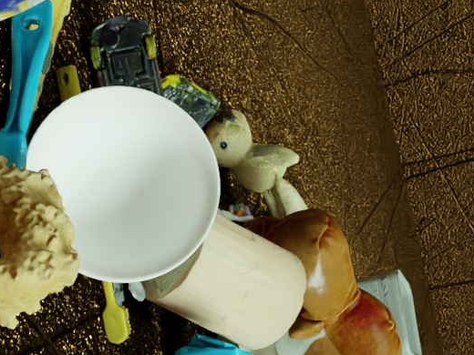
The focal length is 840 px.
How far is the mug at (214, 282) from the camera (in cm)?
64.4
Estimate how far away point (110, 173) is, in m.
0.495
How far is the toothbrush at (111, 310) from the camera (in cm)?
56.7
